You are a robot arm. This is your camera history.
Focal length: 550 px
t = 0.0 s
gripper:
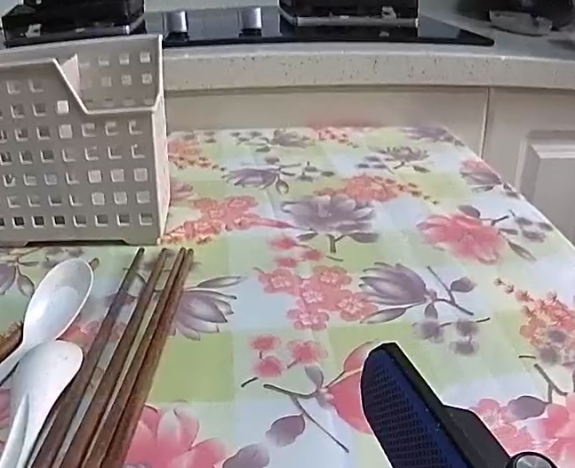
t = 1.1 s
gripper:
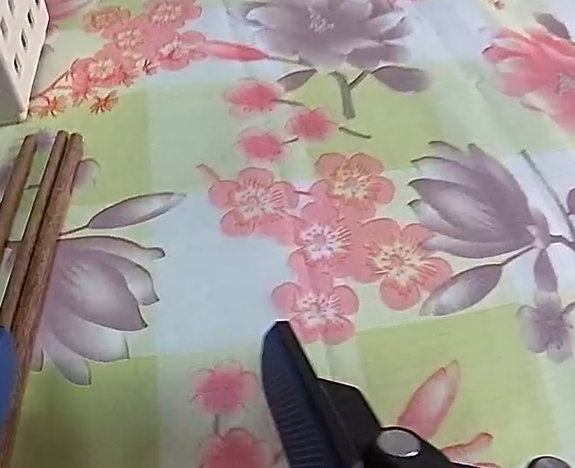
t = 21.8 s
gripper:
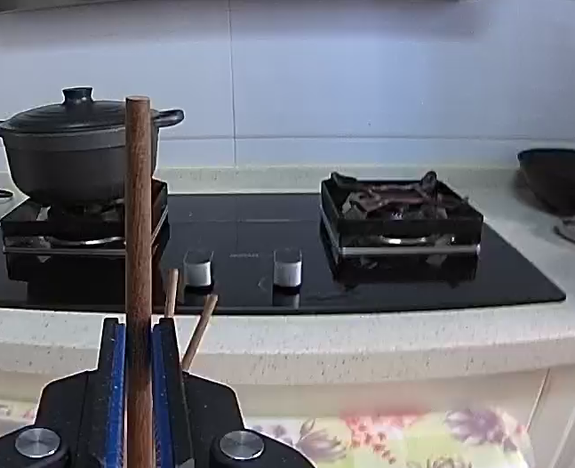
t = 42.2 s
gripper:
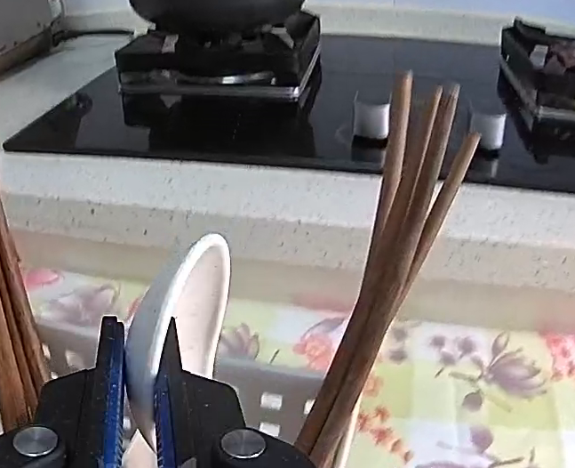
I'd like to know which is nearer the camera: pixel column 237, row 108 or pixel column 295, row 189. Pixel column 295, row 189
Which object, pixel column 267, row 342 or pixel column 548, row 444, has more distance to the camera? Pixel column 267, row 342
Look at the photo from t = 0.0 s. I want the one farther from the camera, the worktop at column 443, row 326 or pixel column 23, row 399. The worktop at column 443, row 326
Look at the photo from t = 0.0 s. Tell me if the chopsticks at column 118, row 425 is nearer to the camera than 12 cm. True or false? False
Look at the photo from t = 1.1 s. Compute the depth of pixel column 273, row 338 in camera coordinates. 12.0 cm
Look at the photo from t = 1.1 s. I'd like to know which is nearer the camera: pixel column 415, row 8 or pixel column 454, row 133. Pixel column 454, row 133
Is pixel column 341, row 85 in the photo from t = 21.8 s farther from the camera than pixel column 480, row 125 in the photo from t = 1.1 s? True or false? True
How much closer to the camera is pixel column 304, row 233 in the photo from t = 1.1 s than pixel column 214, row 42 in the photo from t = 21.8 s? 80.6 cm
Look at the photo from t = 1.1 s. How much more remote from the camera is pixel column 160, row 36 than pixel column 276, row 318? 8.1 cm
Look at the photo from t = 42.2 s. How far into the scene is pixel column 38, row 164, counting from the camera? 45.7 cm
